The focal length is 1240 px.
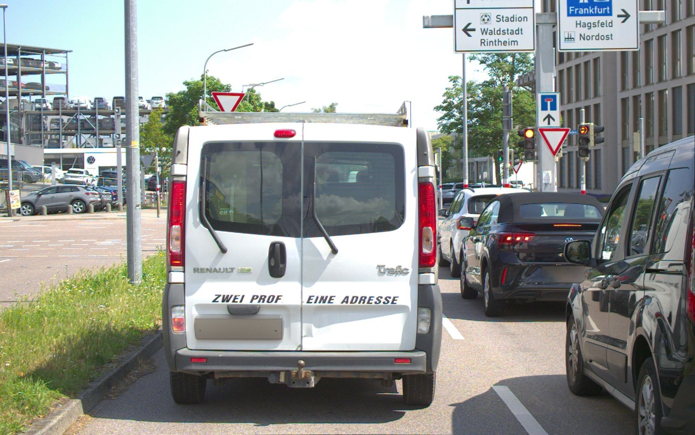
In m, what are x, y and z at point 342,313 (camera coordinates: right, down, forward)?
(-0.01, 0.64, 8.01)

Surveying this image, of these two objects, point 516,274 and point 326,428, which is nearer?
point 326,428

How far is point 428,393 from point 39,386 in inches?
102

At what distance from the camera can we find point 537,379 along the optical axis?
10.1 metres

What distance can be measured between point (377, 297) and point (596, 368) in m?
1.90

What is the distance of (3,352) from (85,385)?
130 centimetres

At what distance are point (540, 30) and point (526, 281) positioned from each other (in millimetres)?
18136

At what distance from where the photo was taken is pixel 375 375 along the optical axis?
312 inches

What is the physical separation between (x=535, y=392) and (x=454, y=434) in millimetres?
1874

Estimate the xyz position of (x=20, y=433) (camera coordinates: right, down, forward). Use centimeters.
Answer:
(-184, 124, 704)

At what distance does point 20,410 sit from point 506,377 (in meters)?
4.22

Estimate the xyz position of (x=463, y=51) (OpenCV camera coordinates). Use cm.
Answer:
(299, -404, 3128)

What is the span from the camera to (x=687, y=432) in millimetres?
6266

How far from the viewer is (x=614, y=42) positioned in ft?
104

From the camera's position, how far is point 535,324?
14.2m

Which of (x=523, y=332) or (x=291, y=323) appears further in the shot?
(x=523, y=332)

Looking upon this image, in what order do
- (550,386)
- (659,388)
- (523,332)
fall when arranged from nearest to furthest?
(659,388) → (550,386) → (523,332)

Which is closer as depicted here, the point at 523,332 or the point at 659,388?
the point at 659,388

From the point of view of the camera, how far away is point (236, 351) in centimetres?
802

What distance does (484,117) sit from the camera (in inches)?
2955

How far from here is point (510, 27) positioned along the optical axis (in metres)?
31.5

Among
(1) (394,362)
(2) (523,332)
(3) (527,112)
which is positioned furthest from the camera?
(3) (527,112)

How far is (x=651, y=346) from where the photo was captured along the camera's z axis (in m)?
6.94
